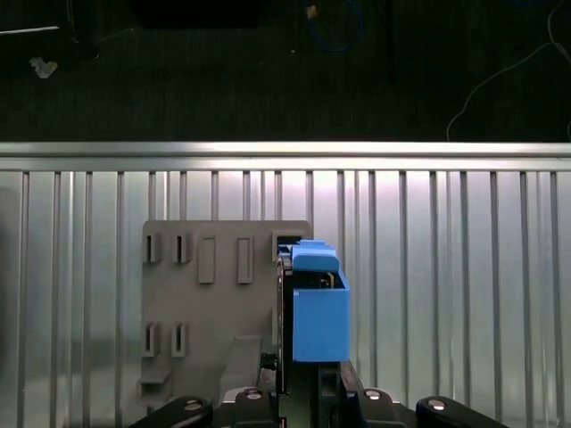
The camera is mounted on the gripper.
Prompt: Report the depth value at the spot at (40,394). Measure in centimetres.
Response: Around 43.0 cm

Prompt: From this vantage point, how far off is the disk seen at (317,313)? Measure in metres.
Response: Around 0.116 m

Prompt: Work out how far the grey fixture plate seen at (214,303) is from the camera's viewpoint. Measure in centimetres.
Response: Around 42.8 cm

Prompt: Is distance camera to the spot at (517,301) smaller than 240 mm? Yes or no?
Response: No

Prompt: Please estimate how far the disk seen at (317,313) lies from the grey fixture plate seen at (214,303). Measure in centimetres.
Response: Around 33.5 cm

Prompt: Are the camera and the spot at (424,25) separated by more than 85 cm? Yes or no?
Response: Yes

